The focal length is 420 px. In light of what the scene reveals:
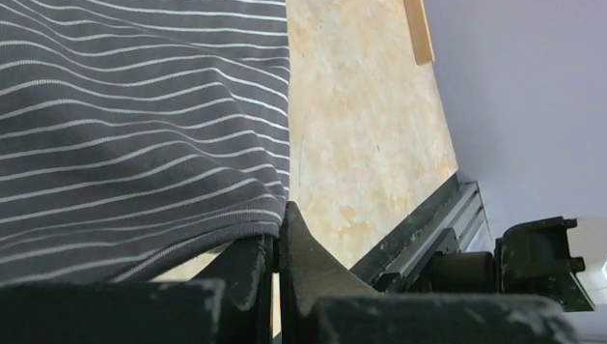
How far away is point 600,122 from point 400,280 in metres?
0.454

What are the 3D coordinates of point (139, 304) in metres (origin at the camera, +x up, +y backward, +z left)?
(-0.010, -0.032, 0.013)

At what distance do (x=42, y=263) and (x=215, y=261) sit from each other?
8.0cm

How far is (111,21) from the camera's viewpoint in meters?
0.183

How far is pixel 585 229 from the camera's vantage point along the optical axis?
1.321ft

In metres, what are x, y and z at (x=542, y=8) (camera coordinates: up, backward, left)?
(0.252, -0.652, -0.367)

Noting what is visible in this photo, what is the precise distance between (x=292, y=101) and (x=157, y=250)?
214 mm

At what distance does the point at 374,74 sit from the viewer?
0.483 meters

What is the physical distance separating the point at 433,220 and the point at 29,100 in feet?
1.709

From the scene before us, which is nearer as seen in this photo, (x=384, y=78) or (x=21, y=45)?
(x=21, y=45)

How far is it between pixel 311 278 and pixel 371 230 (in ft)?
1.092

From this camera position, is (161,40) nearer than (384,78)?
Yes

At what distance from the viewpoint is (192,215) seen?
15.2 cm

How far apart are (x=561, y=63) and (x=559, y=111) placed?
2.93 inches

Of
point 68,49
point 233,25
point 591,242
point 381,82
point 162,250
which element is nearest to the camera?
point 162,250

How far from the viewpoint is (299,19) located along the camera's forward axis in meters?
0.365

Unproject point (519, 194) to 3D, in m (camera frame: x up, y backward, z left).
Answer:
(-0.038, -0.732, -0.366)

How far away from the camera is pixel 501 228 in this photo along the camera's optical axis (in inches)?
29.86

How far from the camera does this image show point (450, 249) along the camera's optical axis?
0.551 meters

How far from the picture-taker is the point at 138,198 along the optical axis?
0.152 m

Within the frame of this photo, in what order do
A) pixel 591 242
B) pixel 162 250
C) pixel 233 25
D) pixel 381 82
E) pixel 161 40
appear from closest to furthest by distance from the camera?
pixel 162 250
pixel 161 40
pixel 233 25
pixel 591 242
pixel 381 82

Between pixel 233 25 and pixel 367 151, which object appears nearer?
pixel 233 25

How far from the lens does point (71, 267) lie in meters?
0.133
